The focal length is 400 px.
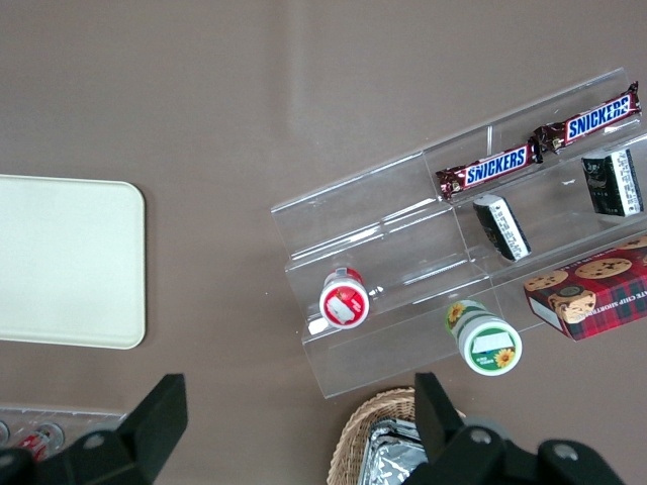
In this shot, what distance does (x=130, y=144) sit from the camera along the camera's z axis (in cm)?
56.8

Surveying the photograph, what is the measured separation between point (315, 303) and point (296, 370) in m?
0.114

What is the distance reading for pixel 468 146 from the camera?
539 mm

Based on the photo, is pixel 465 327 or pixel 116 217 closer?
pixel 465 327

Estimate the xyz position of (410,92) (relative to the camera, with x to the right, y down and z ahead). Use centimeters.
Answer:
(10.8, -19.6, 53.4)

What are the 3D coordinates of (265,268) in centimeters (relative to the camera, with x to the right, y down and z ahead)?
(-9.3, 4.1, 57.9)

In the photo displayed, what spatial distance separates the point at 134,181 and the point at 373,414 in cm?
48.0

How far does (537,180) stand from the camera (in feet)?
1.765

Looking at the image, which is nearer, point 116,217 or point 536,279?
point 536,279

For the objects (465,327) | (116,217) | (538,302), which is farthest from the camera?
(116,217)

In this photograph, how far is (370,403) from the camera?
56.7 centimetres

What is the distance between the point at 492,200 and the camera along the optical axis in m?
0.435

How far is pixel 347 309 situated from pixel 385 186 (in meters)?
0.218

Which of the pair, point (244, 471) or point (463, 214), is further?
point (244, 471)

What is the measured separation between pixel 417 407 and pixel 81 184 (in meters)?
0.604

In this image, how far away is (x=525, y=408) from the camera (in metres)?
0.586

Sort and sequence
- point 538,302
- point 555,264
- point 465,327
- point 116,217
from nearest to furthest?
point 465,327 → point 538,302 → point 555,264 → point 116,217

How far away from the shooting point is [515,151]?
1.526 ft

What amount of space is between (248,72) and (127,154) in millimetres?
206

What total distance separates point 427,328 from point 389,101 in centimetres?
30.2

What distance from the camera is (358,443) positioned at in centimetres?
59.6

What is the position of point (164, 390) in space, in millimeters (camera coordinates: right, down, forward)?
(-52, 48, 128)

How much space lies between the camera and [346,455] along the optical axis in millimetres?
581
